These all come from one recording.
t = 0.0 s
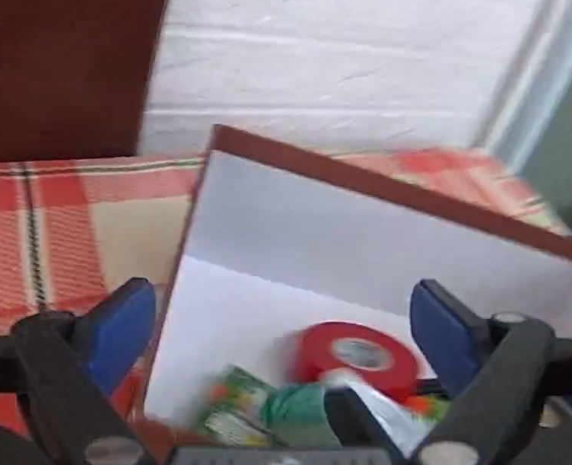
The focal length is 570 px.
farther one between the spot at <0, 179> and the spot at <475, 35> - The spot at <475, 35>.
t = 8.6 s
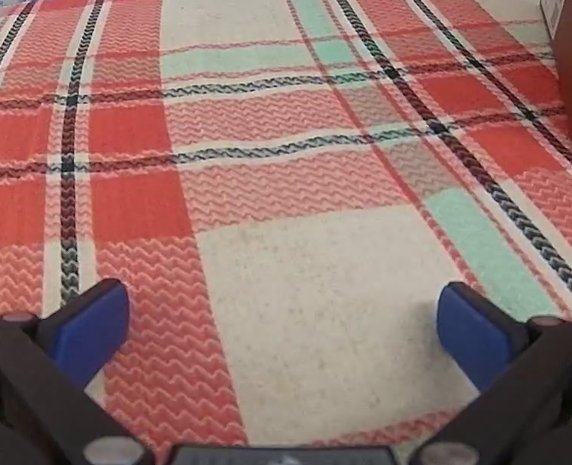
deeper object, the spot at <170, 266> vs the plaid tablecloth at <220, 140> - The plaid tablecloth at <220, 140>.
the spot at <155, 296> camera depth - 15.7 centimeters.
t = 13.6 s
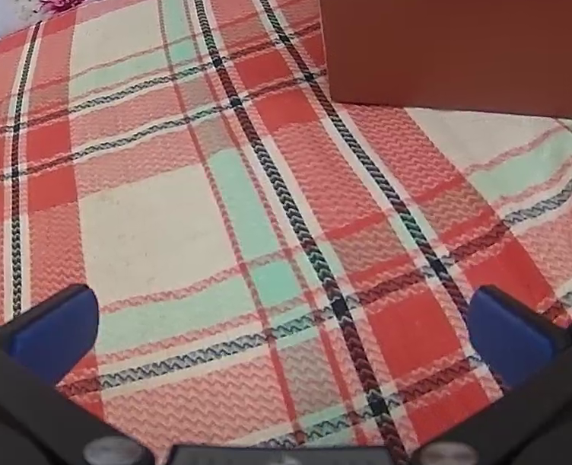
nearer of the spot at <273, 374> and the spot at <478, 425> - The spot at <478, 425>.
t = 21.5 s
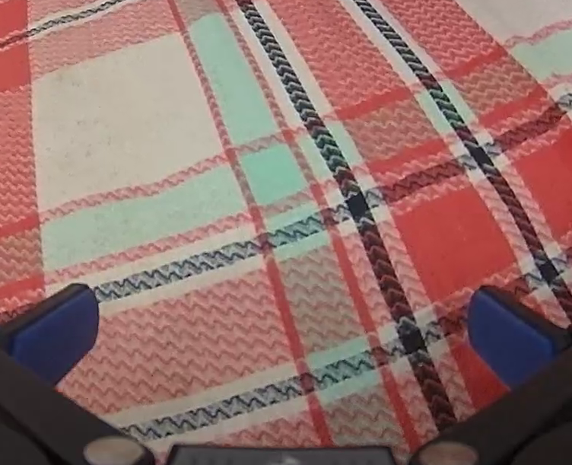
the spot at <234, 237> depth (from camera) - 18.8 centimeters.
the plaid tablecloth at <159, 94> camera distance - 22.5 centimeters.
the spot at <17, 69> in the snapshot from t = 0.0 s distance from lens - 34.4 centimeters.
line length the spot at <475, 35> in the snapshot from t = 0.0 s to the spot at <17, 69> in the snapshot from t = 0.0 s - 47.8 centimeters.
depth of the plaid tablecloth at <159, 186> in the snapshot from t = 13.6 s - 31.0 centimeters.
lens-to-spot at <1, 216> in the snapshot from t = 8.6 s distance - 17.6 centimeters.
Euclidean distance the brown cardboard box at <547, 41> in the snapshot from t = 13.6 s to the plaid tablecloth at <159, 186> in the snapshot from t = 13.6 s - 22.2 centimeters.
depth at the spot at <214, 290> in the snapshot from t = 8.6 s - 16.0 centimeters.
